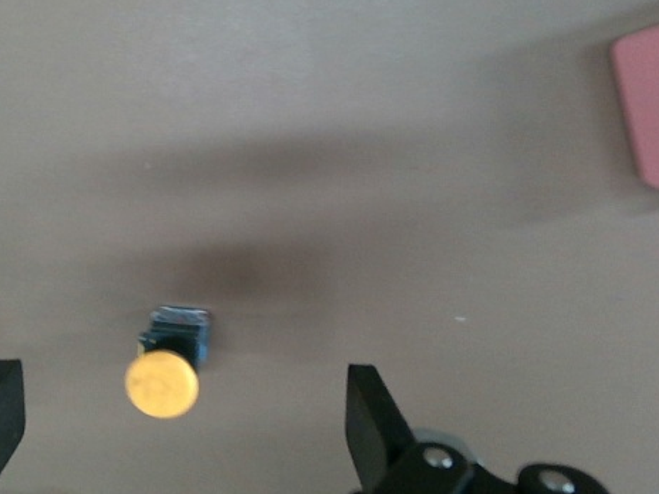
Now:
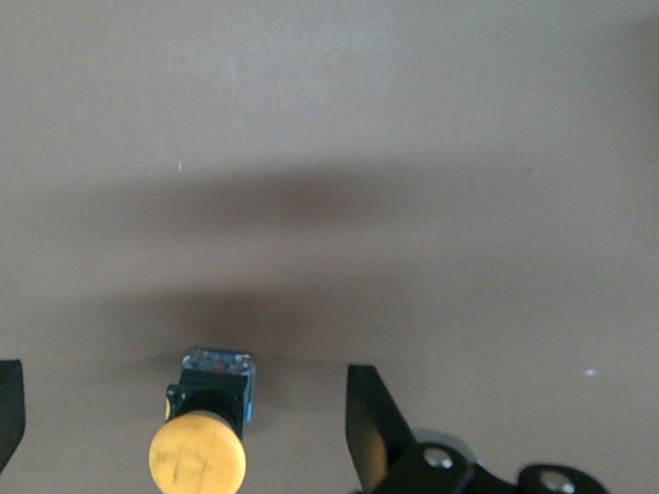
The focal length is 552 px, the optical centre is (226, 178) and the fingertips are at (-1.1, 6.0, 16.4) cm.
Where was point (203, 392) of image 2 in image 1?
[168, 338]
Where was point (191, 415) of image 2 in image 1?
[157, 352]
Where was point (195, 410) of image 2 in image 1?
[160, 349]
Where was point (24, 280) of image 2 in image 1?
[26, 252]
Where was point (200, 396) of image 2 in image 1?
[166, 340]
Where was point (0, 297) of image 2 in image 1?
[7, 267]
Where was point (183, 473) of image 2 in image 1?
[151, 392]
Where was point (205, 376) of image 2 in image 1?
[169, 326]
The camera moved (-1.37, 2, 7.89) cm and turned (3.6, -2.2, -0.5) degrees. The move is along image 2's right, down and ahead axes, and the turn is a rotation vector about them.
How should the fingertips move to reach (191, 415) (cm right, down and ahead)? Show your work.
In image 1: (157, 352)
Lens distortion: small
Corrected for the turn = (157, 352) rotated by (-3.6, 2.2, 0.5) degrees = (175, 390)
Parallax in y = 390 − 415 = -25 px
Pixels from centre = 390 − 178 = 212 px
Depth = (focal length × move down − pixels from centre × move ahead) ÷ parallax = (552 × 2 − 212 × 7.89) ÷ (-25) = (1104 − 1672.68) ÷ (-25) = -568.68 ÷ (-25) = 22.7 cm
Right of the camera = (x − centre x) × depth ÷ focal length = (191 − 226) × 22.7 ÷ 552 = -1.4 cm
Down from the camera = (y − centre y) × depth ÷ focal length = (415 − 178) × 22.7 ÷ 552 = 9.7 cm
Offset = (right, down, depth) − fingertips = (-1.4, 9.7, 22.7) − (-1.1, 6.0, 16.4) = (-0.3, 3.7, 6.3) cm
Is that point where the fingertips would close? no
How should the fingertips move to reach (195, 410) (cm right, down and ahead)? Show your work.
In image 1: (160, 349)
Lens distortion: small
Corrected for the turn = (160, 349) rotated by (-3.6, 2.2, 0.5) degrees = (179, 387)
Parallax in y = 387 − 410 = -23 px
Pixels from centre = 387 − 178 = 209 px
Depth = (focal length × move down − pixels from centre × move ahead) ÷ parallax = (552 × 2 − 209 × 7.89) ÷ (-23) = (1104 − 1649.01) ÷ (-23) = -545.01 ÷ (-23) = 23.7 cm
Right of the camera = (x − centre x) × depth ÷ focal length = (195 − 226) × 23.7 ÷ 552 = -1.3 cm
Down from the camera = (y − centre y) × depth ÷ focal length = (410 − 178) × 23.7 ÷ 552 = 10.0 cm
Offset = (right, down, depth) − fingertips = (-1.3, 10.0, 23.7) − (-1.1, 6.0, 16.4) = (-0.2, 4.0, 7.3) cm
Is that point where the fingertips would close? no
